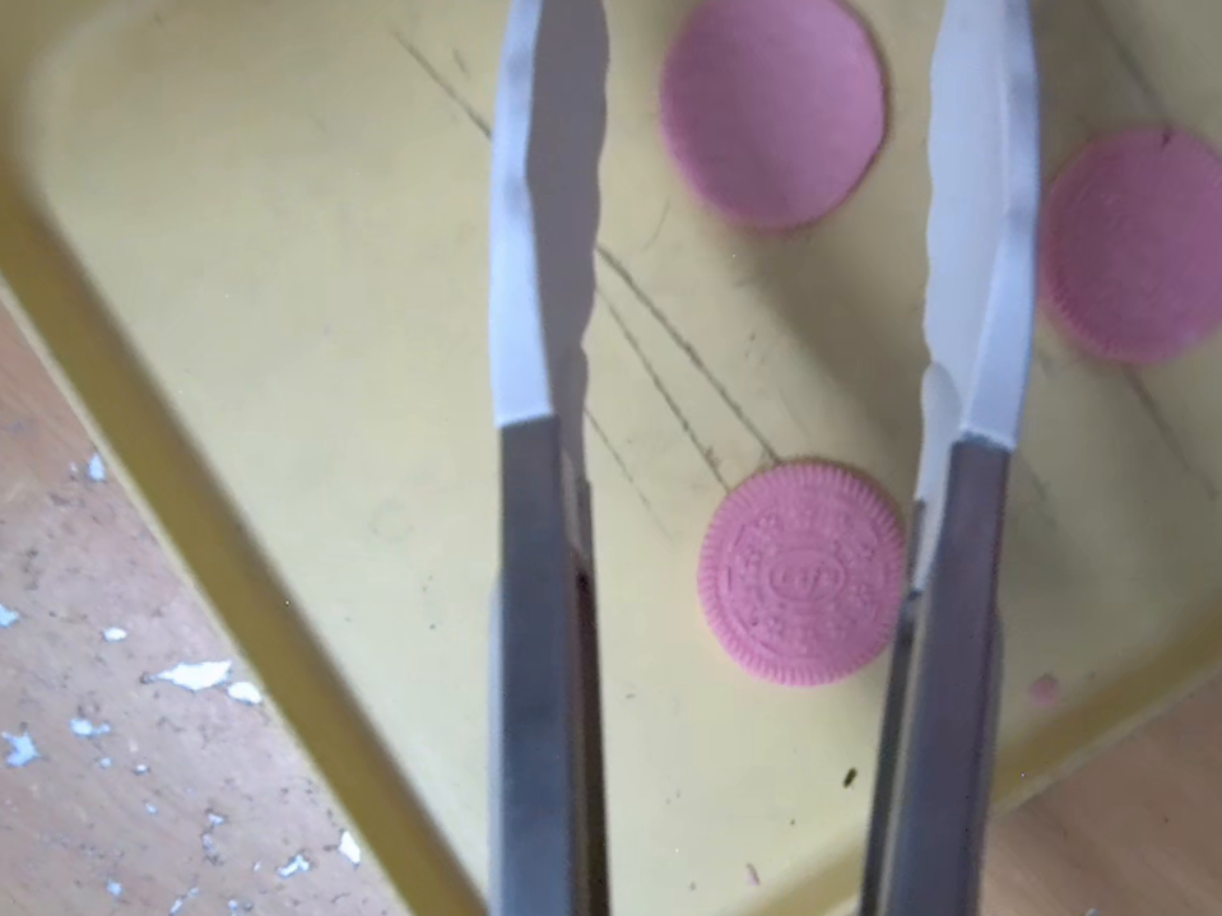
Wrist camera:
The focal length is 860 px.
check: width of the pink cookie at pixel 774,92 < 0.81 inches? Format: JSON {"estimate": false}
